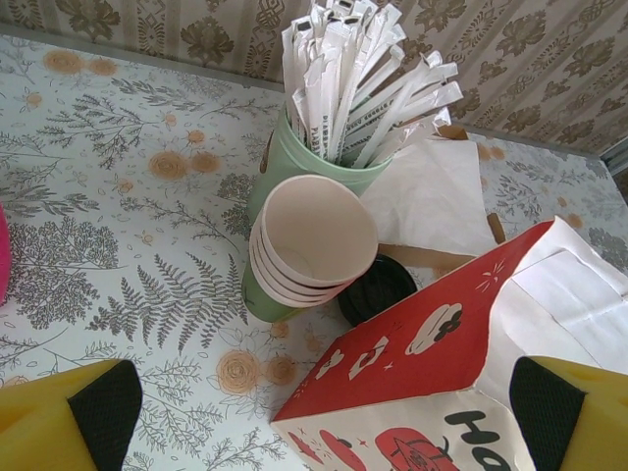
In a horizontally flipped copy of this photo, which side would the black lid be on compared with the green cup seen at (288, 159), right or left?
Left.
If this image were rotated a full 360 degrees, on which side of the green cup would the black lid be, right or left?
Right.
